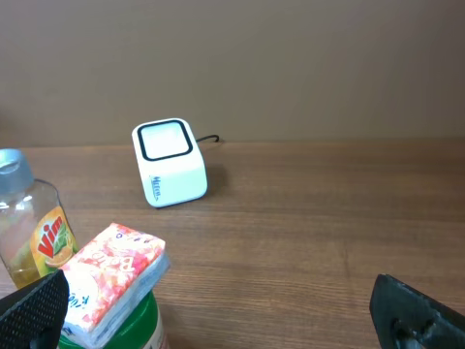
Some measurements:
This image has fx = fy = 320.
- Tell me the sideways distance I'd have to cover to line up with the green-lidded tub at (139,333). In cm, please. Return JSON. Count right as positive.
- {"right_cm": -4.9}
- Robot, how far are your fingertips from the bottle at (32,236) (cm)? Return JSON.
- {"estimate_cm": 20.7}
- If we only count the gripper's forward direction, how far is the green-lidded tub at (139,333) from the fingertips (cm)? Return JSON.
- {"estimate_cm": 6.1}
